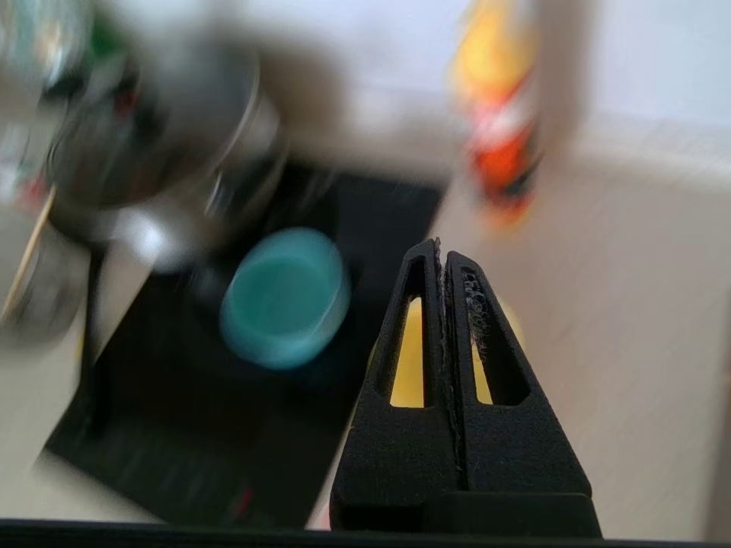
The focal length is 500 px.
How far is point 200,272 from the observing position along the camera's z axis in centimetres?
57.9

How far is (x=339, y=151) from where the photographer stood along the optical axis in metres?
0.600

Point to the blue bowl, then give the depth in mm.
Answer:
(286, 297), 491 mm

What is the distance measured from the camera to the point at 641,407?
15.66 inches

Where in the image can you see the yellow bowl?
[409,358]

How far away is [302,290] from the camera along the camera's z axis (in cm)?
49.0

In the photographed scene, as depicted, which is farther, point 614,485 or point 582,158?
point 582,158

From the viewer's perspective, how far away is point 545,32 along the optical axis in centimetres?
43.4

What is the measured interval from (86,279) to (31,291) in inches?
2.49

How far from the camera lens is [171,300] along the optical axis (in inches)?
22.61

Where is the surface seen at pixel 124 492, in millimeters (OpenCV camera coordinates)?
(-231, 211, 486)

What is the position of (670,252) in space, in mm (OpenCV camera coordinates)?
(283, -20, 443)

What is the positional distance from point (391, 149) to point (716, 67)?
31.9 centimetres

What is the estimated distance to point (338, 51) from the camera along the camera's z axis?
554mm

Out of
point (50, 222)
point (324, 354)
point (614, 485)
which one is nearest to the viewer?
point (614, 485)

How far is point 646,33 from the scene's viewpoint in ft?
1.299

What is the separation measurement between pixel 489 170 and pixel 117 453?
0.456 meters

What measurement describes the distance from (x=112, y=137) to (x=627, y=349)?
560mm
